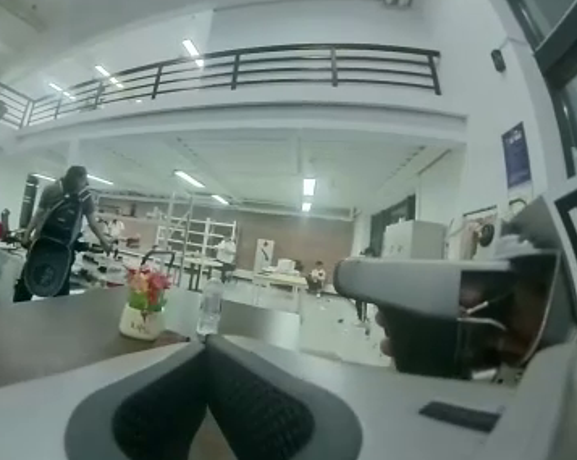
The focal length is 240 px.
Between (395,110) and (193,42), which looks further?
(193,42)

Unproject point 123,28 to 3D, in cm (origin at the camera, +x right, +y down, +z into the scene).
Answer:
(-268.9, -380.2, 294.4)

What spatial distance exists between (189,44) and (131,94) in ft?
7.070

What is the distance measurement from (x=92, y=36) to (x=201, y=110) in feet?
11.619

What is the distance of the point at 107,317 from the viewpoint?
561 millimetres

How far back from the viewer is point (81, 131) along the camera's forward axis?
2.685m

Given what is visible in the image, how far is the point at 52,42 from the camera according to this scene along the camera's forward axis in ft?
9.416

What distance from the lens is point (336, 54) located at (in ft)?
9.189

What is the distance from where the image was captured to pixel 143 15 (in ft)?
9.396

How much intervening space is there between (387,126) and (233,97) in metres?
1.687

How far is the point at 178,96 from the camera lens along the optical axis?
2611 mm

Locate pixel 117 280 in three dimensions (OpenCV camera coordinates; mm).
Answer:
(-2296, 739, 2762)

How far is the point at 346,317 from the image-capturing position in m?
5.262

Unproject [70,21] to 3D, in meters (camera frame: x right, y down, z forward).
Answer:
(-4.185, -4.610, 2.752)

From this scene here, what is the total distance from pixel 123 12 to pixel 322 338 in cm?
668.0

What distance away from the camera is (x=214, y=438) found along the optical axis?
295 mm

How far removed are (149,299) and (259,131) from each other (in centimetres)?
257.7

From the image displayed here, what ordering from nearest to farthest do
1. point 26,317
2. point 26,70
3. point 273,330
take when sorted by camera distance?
point 26,317
point 273,330
point 26,70

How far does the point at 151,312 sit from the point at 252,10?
4.361 m

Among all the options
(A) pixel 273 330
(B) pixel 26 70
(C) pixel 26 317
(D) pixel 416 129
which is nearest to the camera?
(C) pixel 26 317

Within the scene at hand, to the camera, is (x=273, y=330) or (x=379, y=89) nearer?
(x=273, y=330)

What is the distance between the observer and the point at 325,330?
13.623ft

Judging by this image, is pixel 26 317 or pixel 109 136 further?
pixel 109 136
